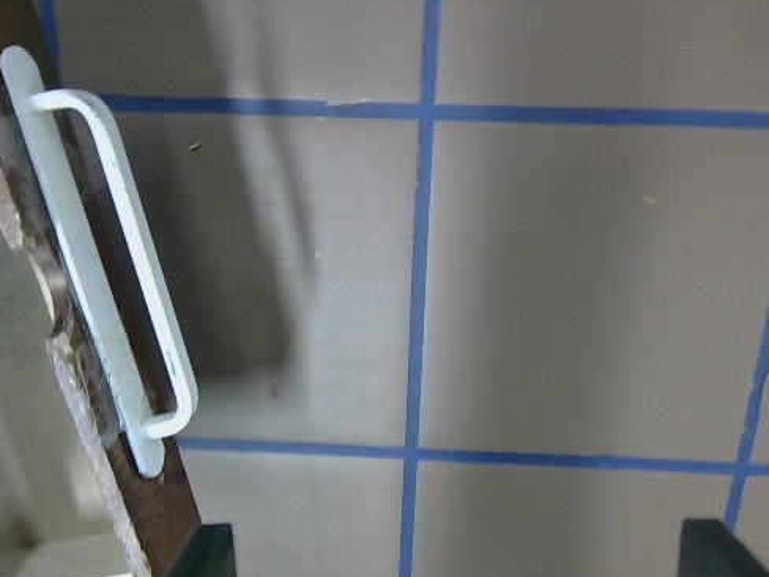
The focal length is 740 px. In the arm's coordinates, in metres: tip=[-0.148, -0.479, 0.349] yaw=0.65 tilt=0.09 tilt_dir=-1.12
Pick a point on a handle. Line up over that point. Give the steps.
Handle: at (35, 101)
Where the gripper would land: (441, 263)
Error right in the image ~ -0.173 m
Error up in the image ~ 0.100 m
Image right, in the arm's axes = (cos(yaw), sin(yaw)) = (cos(0.65), sin(0.65)) = (0.796, 0.605)
Image up, in the arm's axes = (-sin(yaw), cos(yaw)) = (-0.605, 0.796)
Move = error right * image right + error up * image up = -0.173 * (0.796, 0.605) + 0.100 * (-0.605, 0.796) = (-0.198, -0.025) m
New position = tip + move = (-0.148, -0.479) + (-0.198, -0.025) = (-0.346, -0.504) m
Distance to move = sqrt((-0.198)**2 + (-0.025)**2) = 0.200 m
Lined up to begin with (within 0.02 m)? 0.200 >= 0.02, so no
